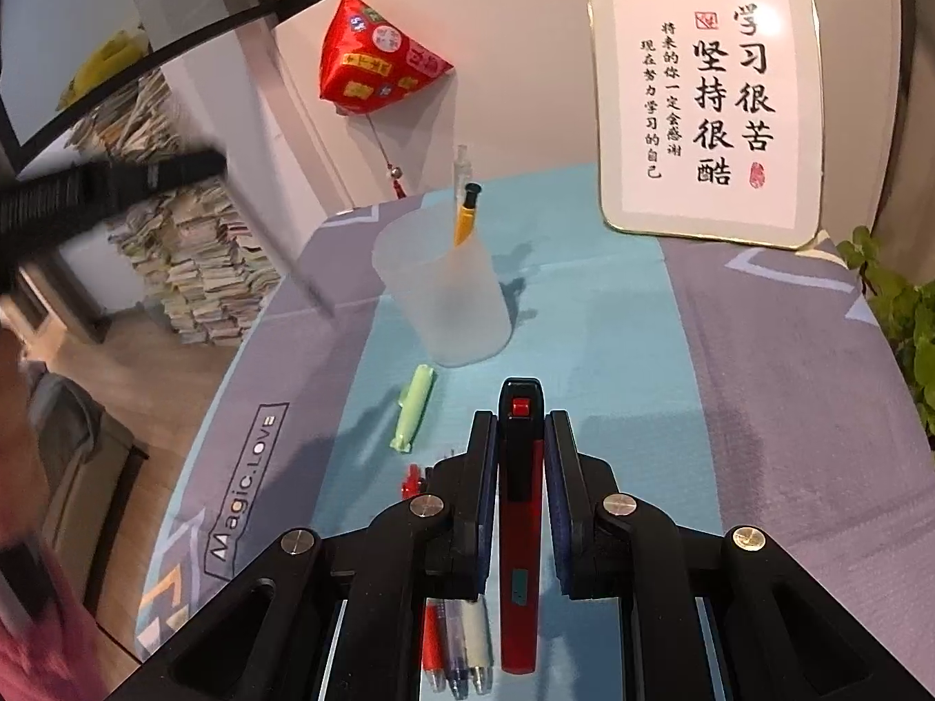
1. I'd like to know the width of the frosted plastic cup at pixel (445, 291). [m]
~0.067 m.
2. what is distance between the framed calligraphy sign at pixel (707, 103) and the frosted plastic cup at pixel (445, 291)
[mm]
~249 mm.
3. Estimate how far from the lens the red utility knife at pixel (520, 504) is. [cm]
~11.0 cm.
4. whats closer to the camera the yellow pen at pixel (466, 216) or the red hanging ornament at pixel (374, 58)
The yellow pen.
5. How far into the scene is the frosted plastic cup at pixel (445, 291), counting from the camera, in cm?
~25.4 cm.
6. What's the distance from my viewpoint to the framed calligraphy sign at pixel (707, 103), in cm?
~28.4 cm.
